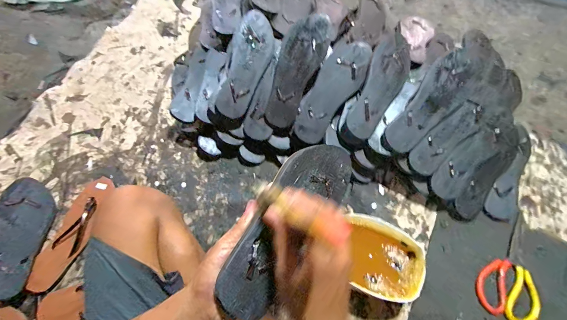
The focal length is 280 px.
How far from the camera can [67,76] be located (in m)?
0.83

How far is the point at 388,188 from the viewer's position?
0.68 meters

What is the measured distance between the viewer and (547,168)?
67.9 centimetres

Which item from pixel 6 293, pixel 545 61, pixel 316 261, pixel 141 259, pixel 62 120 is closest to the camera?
pixel 316 261

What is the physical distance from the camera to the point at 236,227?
326mm

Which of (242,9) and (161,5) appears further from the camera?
(161,5)

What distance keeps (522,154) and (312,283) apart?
655 mm

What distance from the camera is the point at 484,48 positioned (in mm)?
747

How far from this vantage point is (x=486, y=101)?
608mm

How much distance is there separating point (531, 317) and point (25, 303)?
98.5cm

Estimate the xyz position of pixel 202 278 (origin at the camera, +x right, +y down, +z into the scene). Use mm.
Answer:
(-88, 129, 306)

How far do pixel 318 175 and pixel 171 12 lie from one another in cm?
90.9

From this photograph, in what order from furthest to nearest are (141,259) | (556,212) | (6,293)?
(556,212) → (6,293) → (141,259)

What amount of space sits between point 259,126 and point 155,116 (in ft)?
1.04

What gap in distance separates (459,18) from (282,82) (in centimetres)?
75.4

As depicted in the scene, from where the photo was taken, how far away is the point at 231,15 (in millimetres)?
694

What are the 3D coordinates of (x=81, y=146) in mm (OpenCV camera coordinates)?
(-527, -35, 729)

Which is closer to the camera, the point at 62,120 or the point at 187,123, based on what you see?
the point at 187,123

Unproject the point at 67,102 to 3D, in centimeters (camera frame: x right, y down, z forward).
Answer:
(-60.5, -16.1, 78.4)

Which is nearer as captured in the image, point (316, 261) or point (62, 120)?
point (316, 261)

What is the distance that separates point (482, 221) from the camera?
2.101 ft

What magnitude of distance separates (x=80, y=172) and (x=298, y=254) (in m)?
0.68

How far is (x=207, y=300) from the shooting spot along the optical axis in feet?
0.99
